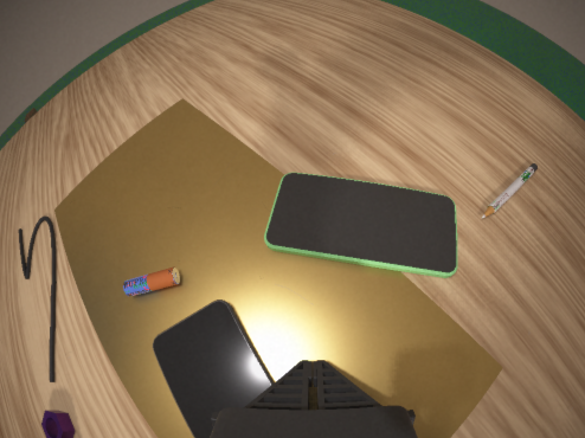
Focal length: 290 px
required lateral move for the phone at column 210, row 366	left
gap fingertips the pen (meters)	0.235
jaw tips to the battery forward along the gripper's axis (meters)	0.034
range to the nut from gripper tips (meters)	0.236
